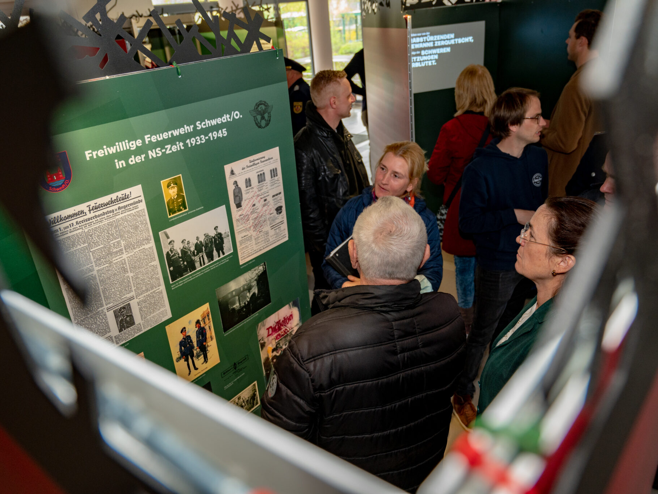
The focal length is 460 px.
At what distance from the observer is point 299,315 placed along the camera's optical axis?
2645 millimetres

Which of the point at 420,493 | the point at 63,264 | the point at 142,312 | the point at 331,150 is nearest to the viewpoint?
the point at 420,493

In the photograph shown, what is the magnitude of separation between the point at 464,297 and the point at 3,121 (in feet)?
10.2

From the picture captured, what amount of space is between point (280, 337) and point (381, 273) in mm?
1185

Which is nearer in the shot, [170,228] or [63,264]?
[63,264]

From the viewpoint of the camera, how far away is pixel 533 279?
5.50 ft

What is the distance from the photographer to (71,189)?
1.46 m

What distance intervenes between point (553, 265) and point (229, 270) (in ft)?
4.39

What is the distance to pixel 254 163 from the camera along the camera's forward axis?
2129 millimetres

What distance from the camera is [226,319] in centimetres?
218

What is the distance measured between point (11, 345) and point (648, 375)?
0.43 m

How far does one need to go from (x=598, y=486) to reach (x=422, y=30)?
16.0 ft

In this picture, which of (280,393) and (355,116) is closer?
(280,393)

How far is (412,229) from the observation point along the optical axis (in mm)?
1561

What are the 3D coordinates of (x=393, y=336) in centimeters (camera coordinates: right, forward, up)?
(20, 145, -28)

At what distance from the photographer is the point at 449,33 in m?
4.63

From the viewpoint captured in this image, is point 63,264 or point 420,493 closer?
point 420,493

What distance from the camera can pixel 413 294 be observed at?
4.89 feet

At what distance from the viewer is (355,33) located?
425 inches

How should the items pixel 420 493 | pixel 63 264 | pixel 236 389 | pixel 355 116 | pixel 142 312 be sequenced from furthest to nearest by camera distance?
1. pixel 355 116
2. pixel 236 389
3. pixel 142 312
4. pixel 63 264
5. pixel 420 493

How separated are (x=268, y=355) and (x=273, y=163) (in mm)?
1019

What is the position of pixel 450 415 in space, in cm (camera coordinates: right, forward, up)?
(44, 169, -61)

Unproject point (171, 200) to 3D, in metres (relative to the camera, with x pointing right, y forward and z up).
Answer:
(-0.61, 1.79, 0.18)
